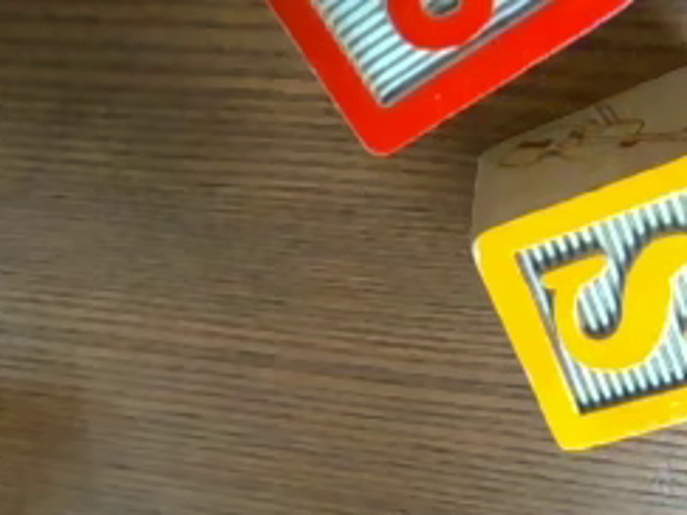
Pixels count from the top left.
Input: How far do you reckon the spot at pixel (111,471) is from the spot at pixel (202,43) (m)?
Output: Around 0.080 metres.
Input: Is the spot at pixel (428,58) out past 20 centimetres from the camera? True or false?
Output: False
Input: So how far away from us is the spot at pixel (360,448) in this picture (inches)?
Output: Roughly 6.0 inches from the viewpoint.
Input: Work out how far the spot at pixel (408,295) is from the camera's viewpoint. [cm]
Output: It's 14.0 centimetres away.
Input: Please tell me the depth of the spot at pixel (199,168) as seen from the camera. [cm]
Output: 13.7 centimetres.
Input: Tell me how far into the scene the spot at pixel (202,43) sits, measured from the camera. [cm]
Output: Close to 12.9 centimetres.
